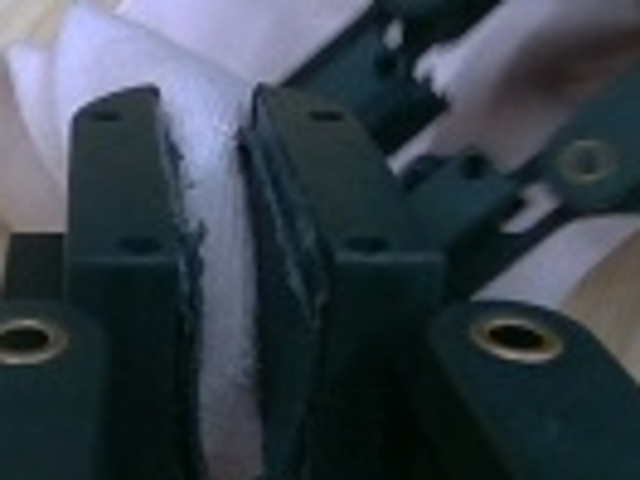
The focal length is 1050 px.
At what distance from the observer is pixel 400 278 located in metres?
0.074

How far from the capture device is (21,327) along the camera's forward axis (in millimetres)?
66

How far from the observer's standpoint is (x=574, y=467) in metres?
0.061

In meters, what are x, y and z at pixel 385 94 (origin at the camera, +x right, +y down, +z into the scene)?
(0.008, -0.018, 0.133)

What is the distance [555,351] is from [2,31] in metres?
0.124

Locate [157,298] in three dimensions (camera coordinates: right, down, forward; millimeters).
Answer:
(-11, 4, 72)

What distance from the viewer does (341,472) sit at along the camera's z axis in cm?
7.9

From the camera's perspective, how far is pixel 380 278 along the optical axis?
73mm

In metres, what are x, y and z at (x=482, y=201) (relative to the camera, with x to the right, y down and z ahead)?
(0.018, -0.004, 0.123)

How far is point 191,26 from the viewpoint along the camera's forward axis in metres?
0.170

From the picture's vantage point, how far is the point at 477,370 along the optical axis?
0.227 ft

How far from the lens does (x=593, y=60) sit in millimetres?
171

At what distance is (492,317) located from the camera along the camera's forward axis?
0.074m
